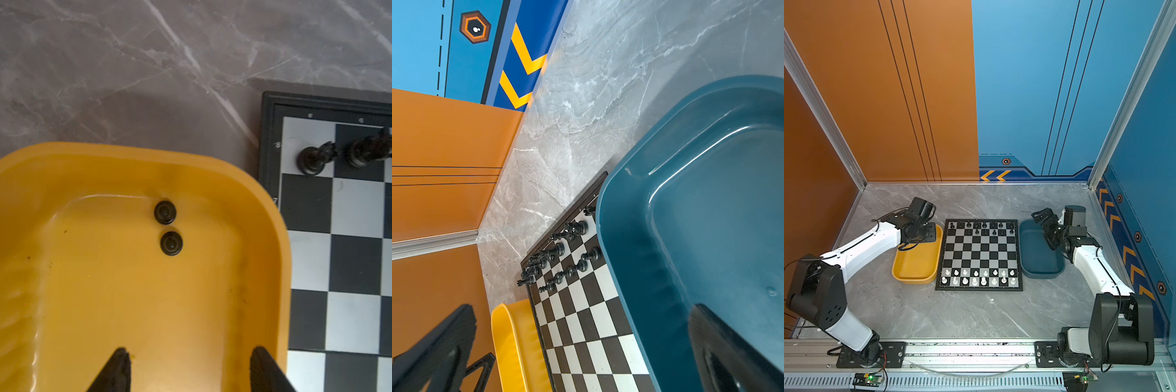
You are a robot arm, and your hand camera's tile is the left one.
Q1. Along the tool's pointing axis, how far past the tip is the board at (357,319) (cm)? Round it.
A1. I'd say 7 centimeters.

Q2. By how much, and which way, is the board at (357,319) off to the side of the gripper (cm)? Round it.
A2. For the board at (357,319): 11 centimeters right.

